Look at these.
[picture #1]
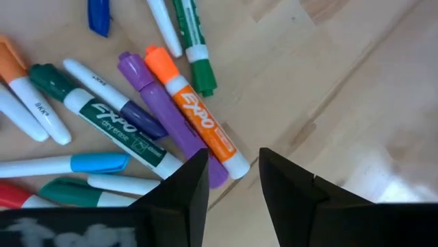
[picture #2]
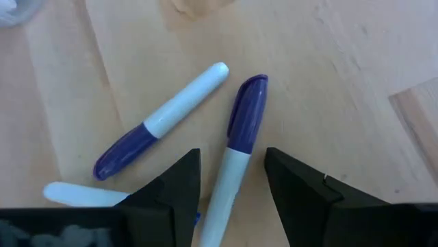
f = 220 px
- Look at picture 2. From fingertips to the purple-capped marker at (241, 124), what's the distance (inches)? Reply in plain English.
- Looks like 0.8 inches.
